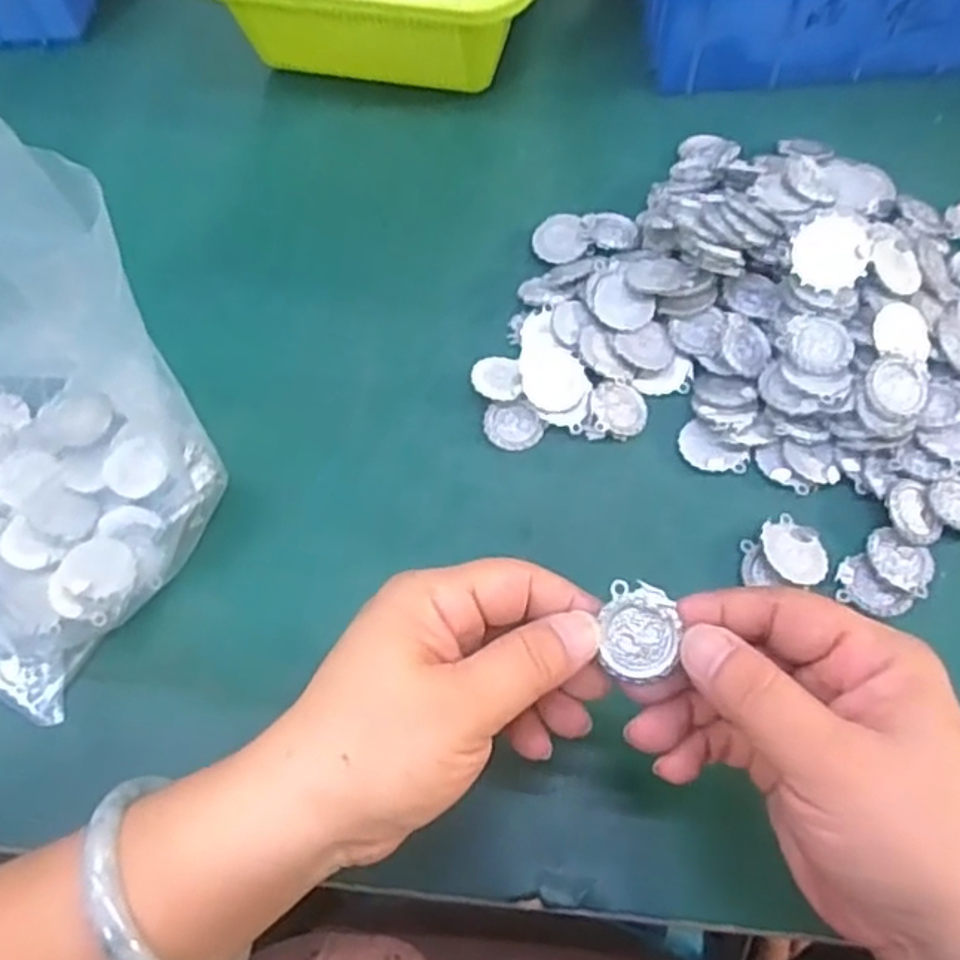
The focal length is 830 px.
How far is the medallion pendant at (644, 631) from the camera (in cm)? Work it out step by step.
Edges: (639, 581), (639, 684)
True span ≈ 3.3 cm
Span in the image = 684 - 581 = 103 px
Depth = focal length * true span / span in the image = 830 * 3.3 / 103 = 26.6 cm
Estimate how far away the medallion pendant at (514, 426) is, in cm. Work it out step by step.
Edges: (482, 425), (546, 425)
True span ≈ 2.9 cm
Span in the image = 546 - 482 = 64 px
Depth = focal length * true span / span in the image = 830 * 2.9 / 64 = 37.6 cm
